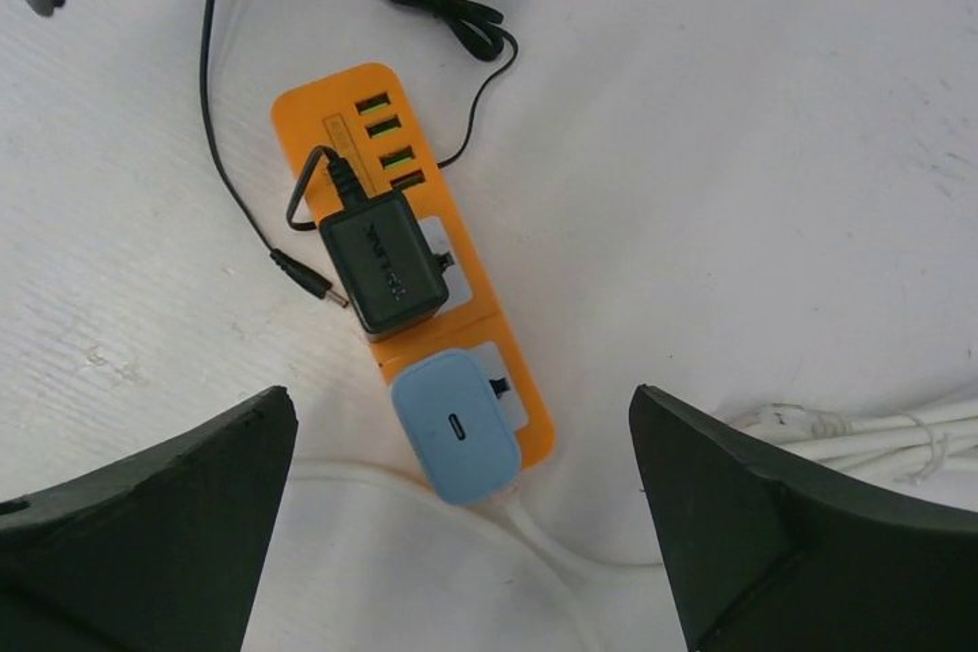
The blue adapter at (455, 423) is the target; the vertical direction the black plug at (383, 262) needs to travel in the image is down.
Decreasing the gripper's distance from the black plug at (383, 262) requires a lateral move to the left.
